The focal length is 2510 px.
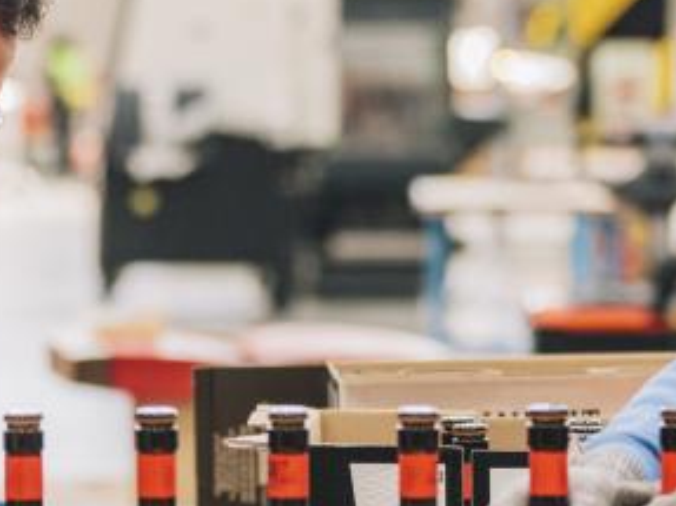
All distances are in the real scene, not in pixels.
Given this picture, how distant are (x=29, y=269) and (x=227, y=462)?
1476cm

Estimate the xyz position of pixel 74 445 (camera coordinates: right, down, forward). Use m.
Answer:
(-1.00, 0.74, 9.77)

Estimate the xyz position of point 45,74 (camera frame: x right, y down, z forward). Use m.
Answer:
(-2.65, -1.64, 23.21)

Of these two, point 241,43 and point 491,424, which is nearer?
point 491,424

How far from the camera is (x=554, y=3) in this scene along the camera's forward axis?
53.8ft

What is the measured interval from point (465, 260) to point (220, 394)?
1456cm

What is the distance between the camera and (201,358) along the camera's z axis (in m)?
5.63

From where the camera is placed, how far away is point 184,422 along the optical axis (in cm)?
458

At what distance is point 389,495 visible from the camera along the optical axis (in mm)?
2539

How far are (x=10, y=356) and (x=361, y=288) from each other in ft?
8.55

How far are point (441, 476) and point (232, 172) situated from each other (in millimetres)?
11558

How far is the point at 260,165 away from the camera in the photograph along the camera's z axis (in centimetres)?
1382

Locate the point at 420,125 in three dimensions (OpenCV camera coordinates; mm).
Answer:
(476, -736, 14569)

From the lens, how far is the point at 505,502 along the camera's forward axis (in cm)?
195

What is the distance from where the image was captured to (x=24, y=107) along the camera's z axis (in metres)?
23.2

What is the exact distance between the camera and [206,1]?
1380cm

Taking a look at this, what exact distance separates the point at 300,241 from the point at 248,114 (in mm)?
1464

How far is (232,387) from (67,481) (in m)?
4.88

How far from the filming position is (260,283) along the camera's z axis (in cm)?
1570
